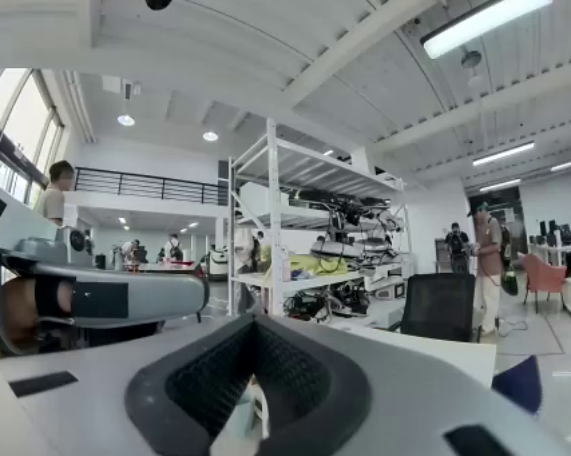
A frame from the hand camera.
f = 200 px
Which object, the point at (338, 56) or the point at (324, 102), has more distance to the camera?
The point at (324, 102).
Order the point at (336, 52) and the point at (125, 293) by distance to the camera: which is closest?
The point at (125, 293).
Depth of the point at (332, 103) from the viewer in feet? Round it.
7 ft.
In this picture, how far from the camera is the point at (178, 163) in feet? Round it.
21 ft.
